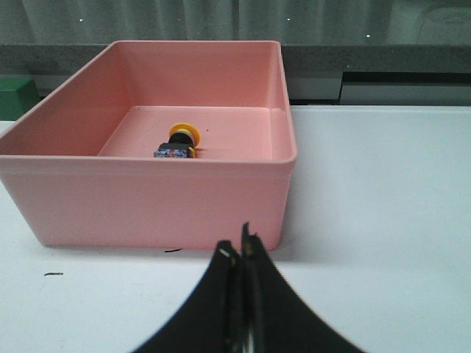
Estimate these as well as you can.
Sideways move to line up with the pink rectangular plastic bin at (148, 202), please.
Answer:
left by 7.2 centimetres
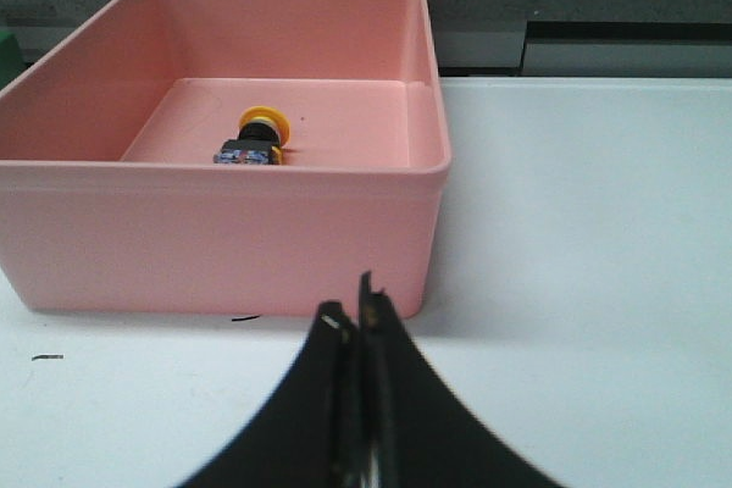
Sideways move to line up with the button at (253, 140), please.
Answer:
left by 6.9 centimetres
